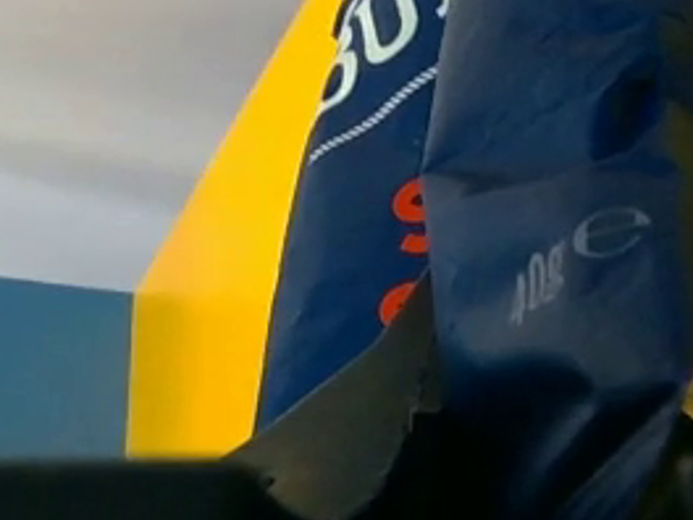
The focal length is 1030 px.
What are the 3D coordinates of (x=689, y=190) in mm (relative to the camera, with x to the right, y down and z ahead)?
(30, -6, 86)

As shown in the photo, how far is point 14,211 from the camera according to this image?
0.619 meters

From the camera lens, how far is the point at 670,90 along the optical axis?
0.092 metres

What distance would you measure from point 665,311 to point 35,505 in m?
0.058

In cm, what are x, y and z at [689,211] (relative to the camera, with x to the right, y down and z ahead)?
(2.9, -0.4, 8.5)

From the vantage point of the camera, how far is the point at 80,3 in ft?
1.584

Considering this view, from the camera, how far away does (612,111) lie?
9.2 cm

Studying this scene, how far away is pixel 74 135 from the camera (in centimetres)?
56.7

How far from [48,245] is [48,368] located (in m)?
0.163

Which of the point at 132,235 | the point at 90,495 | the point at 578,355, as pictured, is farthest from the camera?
the point at 132,235

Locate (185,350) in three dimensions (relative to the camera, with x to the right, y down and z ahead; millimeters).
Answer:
(-63, 35, 434)

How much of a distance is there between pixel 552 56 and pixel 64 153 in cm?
51.0

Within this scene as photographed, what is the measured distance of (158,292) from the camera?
1.611 feet

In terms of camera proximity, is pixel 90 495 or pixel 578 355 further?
pixel 578 355

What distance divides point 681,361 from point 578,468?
1.2cm

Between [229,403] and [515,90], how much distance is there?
277 mm

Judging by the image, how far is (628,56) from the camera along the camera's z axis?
0.308 feet

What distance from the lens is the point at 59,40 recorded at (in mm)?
503

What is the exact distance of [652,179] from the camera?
8.6 centimetres

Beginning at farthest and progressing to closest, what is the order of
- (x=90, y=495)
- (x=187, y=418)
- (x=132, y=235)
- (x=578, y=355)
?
(x=132, y=235), (x=187, y=418), (x=578, y=355), (x=90, y=495)

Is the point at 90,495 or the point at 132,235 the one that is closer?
the point at 90,495

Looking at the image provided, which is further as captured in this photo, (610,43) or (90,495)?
(610,43)

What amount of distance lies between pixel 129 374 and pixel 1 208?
157mm
